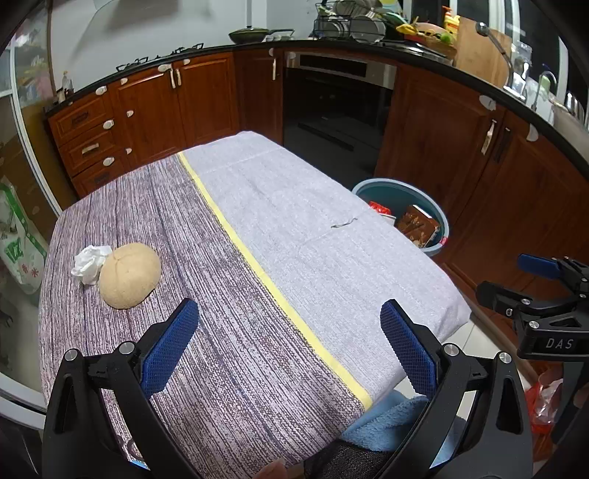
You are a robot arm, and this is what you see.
1. Give the 3D distance separating point column 237, row 227 and point column 416, row 131. In centimetres, please.
About 64.3 cm apart.
2. I need to know which of point column 272, row 192 and point column 231, row 66 is farther from the camera.
Point column 231, row 66, it's more distant.
3. How far back from the lens is point column 209, row 403 in centimetres?
Maybe 16.0 cm.
4. Please estimate how far point column 209, row 403 lies from point column 388, row 167. In centimetres, please.
The distance is about 84.7 cm.
5. In terms of distance to the camera, which is greater: point column 416, row 131 or point column 279, row 318?
It's point column 416, row 131.
6. Give me the range from the camera to point column 388, row 167. In centimetres, please.
It's roughly 75.8 cm from the lens.
7. What depth does the camera see point column 237, row 227 at in centimetres?
It's roughly 31.3 cm from the lens.
8. Distance between point column 272, row 192 and point column 279, row 318 please
In centimetres, please.
Roughly 21.4 cm.
